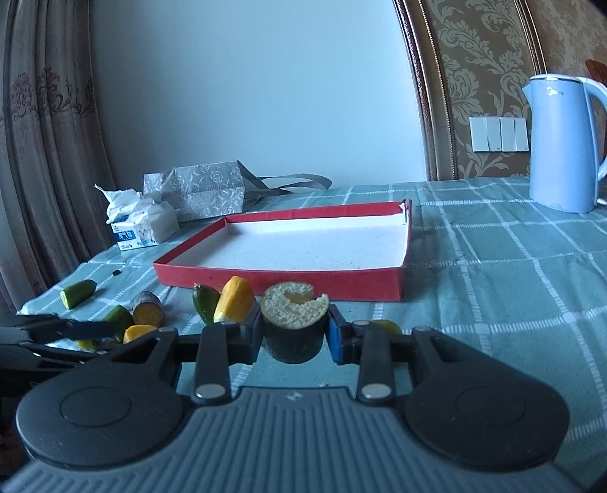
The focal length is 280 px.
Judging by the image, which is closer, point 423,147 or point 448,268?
point 448,268

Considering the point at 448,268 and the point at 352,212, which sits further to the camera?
the point at 352,212

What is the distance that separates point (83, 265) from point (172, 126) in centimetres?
62.2

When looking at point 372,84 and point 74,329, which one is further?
point 372,84

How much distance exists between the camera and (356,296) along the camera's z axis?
24.4cm

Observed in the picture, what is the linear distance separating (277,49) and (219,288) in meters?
0.742

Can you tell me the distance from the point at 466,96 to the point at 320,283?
62.9 centimetres

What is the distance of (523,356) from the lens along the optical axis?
0.136 meters

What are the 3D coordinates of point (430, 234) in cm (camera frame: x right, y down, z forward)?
(18.2, -0.9, 34.3)

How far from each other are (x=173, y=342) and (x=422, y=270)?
0.849 feet

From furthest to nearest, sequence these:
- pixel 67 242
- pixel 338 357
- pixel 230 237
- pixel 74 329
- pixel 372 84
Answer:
1. pixel 67 242
2. pixel 372 84
3. pixel 230 237
4. pixel 74 329
5. pixel 338 357

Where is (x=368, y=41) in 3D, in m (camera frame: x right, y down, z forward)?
(0.210, -0.555, 0.619)

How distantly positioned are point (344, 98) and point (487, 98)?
39.6 cm

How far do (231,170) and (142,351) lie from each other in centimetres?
54.6

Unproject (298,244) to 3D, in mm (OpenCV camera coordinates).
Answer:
(8, 4, 395)

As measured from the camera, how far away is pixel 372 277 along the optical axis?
0.749 ft

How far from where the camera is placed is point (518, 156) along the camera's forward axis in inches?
21.10

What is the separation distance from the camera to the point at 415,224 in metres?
0.382

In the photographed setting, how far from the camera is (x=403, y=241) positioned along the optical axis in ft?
1.095

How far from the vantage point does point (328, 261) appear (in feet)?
1.093

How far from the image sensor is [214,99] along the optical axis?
2.719ft

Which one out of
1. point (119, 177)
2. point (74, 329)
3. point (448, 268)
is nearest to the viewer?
point (74, 329)

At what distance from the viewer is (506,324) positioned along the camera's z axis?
0.555 ft
